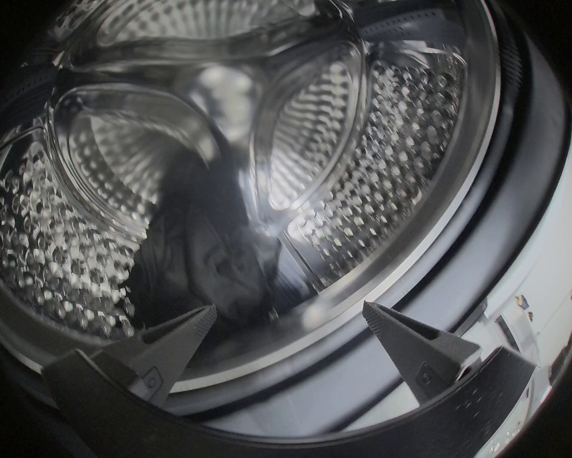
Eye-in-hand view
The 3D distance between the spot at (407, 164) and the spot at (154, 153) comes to 13.7 inches.
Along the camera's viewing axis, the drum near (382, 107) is 7.7 inches out.
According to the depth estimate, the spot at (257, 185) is 9.2 inches from the camera.
